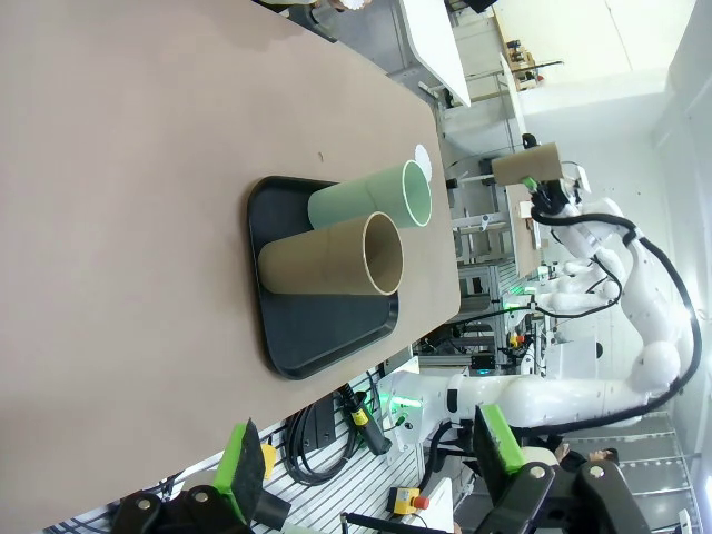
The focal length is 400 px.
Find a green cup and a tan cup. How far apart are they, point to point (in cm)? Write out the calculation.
Green cup: at (396, 191), depth ≈ 47.7 cm
Tan cup: at (352, 256), depth ≈ 38.7 cm
Offset in the image plane ≈ 9.6 cm
Depth offset = 47.7 - 38.7 = 9.0 cm
Distance = √(offset in the image plane² + depth offset²) = √(9.6² + 9.0²) = 13.2 cm
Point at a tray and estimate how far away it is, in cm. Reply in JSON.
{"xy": [309, 330], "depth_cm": 54.8}
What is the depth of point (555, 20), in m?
4.054
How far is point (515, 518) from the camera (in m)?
0.078
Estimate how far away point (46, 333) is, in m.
0.262
